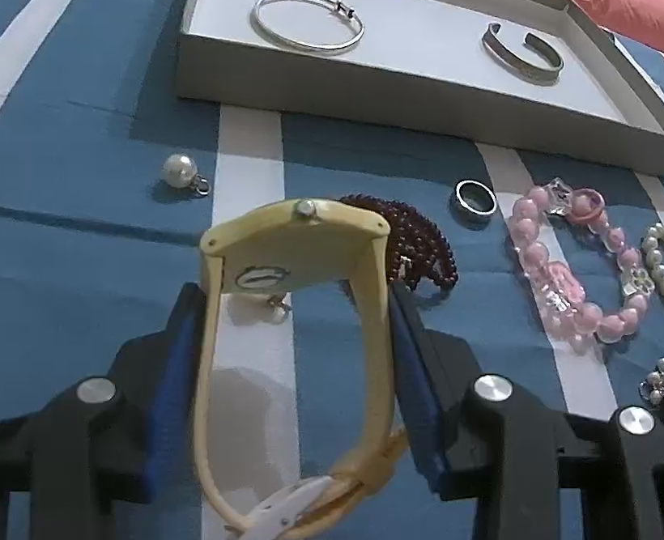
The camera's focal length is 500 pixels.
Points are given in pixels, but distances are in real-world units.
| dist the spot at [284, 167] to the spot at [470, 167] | 9 cm |
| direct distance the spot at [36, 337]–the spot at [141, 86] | 13 cm |
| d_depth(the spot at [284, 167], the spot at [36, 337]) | 7 cm |
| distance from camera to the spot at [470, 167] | 23 cm |
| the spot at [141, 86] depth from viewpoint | 21 cm |
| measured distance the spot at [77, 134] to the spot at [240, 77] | 8 cm |
